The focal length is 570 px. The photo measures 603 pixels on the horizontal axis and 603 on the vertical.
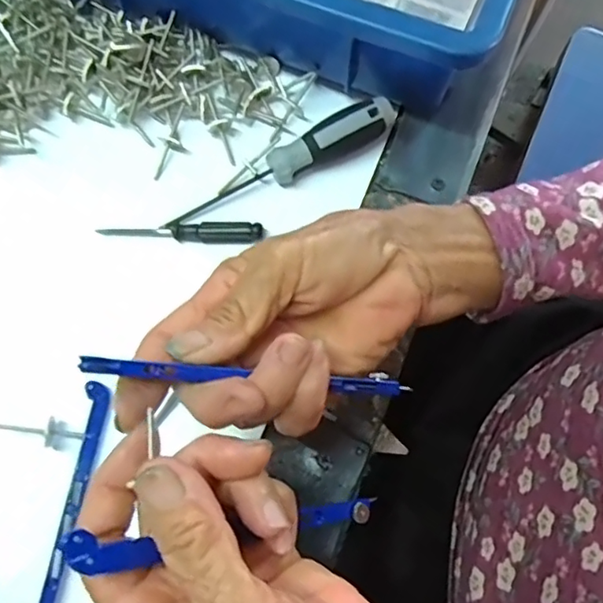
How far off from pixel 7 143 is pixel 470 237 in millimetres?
270

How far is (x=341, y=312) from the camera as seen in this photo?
0.23m

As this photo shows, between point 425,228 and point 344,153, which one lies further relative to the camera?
point 344,153

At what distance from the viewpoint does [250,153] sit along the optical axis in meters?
0.34

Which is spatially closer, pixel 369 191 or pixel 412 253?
pixel 412 253

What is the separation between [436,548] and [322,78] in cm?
30.4

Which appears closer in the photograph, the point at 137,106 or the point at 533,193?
the point at 533,193

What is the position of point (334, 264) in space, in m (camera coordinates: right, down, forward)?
(0.012, -0.014, 0.216)

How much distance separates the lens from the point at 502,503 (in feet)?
0.96

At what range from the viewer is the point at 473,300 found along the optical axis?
0.25m

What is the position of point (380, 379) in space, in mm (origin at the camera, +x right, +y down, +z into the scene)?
(32, 31, 231)

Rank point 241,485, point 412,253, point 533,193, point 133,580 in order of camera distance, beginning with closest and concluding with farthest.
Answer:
point 133,580
point 241,485
point 412,253
point 533,193

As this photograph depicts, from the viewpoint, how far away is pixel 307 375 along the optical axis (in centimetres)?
20.6

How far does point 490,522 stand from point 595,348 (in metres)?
0.10

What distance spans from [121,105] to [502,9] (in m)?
0.22

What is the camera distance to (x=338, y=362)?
0.23 meters

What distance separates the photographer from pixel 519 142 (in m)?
1.07

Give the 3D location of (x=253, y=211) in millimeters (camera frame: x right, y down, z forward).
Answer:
(-28, -53, 336)

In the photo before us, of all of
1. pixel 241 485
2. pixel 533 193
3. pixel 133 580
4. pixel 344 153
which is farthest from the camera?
pixel 344 153

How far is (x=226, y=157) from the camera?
1.121 ft

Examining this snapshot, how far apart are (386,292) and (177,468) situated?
10.4 cm

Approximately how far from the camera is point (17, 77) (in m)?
0.34

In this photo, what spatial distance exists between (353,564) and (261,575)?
0.18m
